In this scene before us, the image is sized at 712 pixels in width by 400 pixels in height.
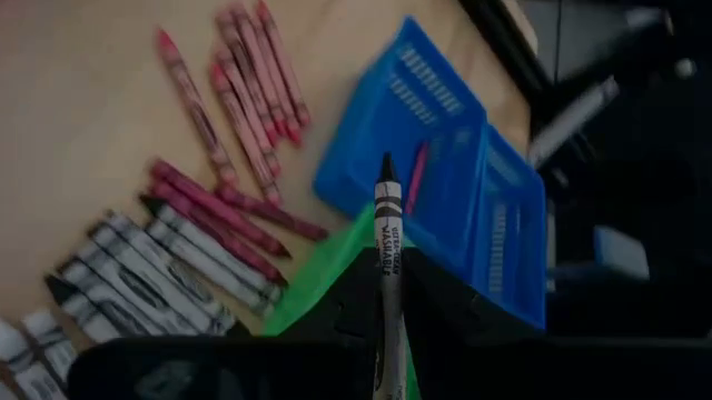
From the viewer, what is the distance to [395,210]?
0.358 ft

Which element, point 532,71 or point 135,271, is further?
point 532,71

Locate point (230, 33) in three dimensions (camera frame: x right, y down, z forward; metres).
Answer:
(-0.079, -0.105, 0.222)

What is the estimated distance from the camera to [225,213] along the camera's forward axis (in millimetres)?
196

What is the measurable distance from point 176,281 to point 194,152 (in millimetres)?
70

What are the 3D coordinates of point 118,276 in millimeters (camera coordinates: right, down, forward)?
(-106, 32, 158)

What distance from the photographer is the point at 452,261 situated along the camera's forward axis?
24.0cm

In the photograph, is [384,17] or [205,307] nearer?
[205,307]

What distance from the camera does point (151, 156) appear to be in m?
0.18

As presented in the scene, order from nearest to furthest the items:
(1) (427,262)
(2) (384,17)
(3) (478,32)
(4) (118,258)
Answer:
1. (1) (427,262)
2. (4) (118,258)
3. (2) (384,17)
4. (3) (478,32)

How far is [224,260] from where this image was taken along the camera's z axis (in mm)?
192

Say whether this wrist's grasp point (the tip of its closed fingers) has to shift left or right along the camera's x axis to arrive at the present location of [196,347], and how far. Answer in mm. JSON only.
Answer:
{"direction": "left", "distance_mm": 25}

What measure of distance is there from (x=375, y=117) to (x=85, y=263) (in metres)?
0.22

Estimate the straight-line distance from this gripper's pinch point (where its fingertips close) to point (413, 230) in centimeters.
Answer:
11.3

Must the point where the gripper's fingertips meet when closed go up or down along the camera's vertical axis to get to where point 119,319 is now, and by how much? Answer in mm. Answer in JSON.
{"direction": "down", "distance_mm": 32}

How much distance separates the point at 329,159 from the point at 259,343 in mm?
208

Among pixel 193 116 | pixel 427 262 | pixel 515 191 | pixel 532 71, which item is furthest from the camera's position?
pixel 532 71

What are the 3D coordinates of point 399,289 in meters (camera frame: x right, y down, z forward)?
(0.011, 0.023, 0.098)

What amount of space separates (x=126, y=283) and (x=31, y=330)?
0.03 metres

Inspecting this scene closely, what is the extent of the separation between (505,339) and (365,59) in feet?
0.96

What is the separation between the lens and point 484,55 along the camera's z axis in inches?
18.68

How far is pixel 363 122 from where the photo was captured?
0.21m

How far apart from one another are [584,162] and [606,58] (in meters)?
0.18

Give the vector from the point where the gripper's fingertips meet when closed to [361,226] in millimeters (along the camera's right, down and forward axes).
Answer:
(-9, -7, 83)

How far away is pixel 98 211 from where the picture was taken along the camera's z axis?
16.3cm

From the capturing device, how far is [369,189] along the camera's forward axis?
200 mm
